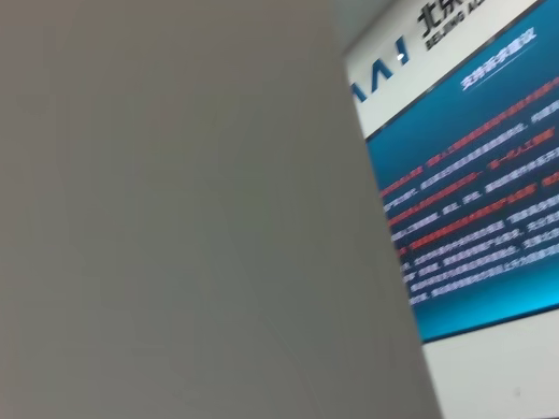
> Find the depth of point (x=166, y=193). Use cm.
Depth: 51.6 cm.
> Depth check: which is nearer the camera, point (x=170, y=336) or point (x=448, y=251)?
Point (x=170, y=336) is closer.
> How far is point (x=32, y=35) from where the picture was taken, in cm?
I'd estimate 48.8 cm.
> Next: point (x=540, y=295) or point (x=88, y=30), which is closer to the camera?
That's point (x=88, y=30).
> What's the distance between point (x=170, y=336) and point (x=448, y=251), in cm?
640.7 cm
